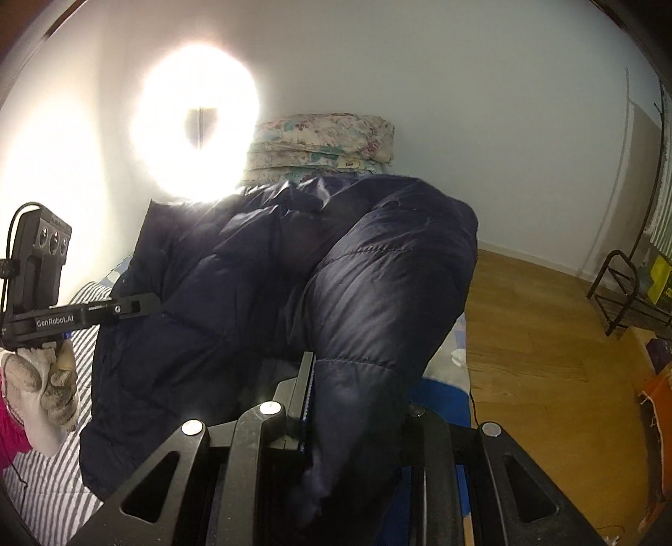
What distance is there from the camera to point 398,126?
1043 mm

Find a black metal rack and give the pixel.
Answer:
[621,290]

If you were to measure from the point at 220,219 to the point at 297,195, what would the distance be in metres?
0.062

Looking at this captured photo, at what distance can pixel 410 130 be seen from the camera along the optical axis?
3.428ft

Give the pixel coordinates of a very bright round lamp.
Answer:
(195,130)

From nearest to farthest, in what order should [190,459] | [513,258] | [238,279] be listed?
1. [190,459]
2. [238,279]
3. [513,258]

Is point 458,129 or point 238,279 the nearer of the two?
point 238,279

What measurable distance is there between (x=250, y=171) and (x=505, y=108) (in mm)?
1227

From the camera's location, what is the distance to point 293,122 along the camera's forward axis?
753 mm

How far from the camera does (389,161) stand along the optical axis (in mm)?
789

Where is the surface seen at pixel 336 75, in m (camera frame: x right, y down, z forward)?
(-0.006, -1.019, 0.917)

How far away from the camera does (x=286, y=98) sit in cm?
99.0

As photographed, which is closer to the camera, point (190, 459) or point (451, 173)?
point (190, 459)

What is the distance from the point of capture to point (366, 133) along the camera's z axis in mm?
732

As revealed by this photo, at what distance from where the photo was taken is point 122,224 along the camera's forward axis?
0.574 meters

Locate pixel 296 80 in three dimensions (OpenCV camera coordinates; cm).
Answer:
(-19.9, -100.6, 93.1)

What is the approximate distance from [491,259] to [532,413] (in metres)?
0.913

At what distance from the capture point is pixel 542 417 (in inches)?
22.60

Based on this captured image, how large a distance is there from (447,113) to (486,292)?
87.9cm
